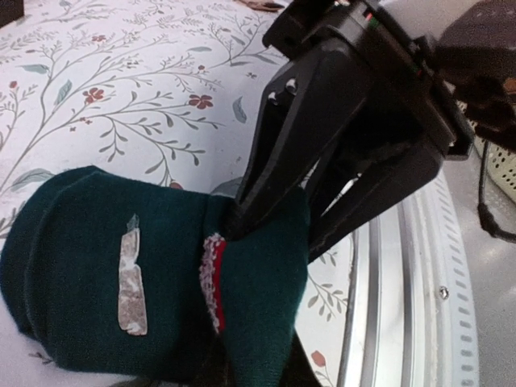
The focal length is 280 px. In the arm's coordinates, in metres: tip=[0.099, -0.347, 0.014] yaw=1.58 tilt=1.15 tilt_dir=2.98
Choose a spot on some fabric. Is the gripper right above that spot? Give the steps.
Fabric: pixel (250, 363)
Where the gripper would land: (256, 328)
Gap right in the image ≈ -0.012 m
Gap up in the image ≈ -0.014 m
Image right, in the arm's axes = (cos(yaw), sin(yaw)) = (cos(1.58), sin(1.58)) = (-0.009, 1.000)
Image up, in the arm's axes = (-sin(yaw), cos(yaw)) = (-1.000, -0.009)
Move = gap right * image right + gap up * image up = -0.012 * (-0.009, 1.000) + (-0.014) * (-1.000, -0.009) = (0.014, -0.012) m
Goal = tip + move = (0.099, -0.347) + (0.014, -0.012) = (0.113, -0.359) m
Length of the move = sqrt(0.014^2 + (-0.012)^2) = 0.018 m
Lined up (within 0.02 m)? 0.018 < 0.02, so yes
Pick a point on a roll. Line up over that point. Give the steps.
Roll: pixel (105, 275)
Where the gripper would land: (256, 328)
Gap right in the image ≈ -0.058 m
Gap up in the image ≈ 0.013 m
Image right, in the arm's axes = (cos(yaw), sin(yaw)) = (cos(1.58), sin(1.58)) = (-0.009, 1.000)
Image up, in the arm's axes = (-sin(yaw), cos(yaw)) = (-1.000, -0.009)
Move = gap right * image right + gap up * image up = -0.058 * (-0.009, 1.000) + 0.013 * (-1.000, -0.009) = (-0.012, -0.058) m
Goal = tip + move = (0.099, -0.347) + (-0.012, -0.058) = (0.087, -0.405) m
Length of the move = sqrt((-0.012)^2 + (-0.058)^2) = 0.059 m
Lined up before the move (within 0.02 m)? 0.059 >= 0.02, so no
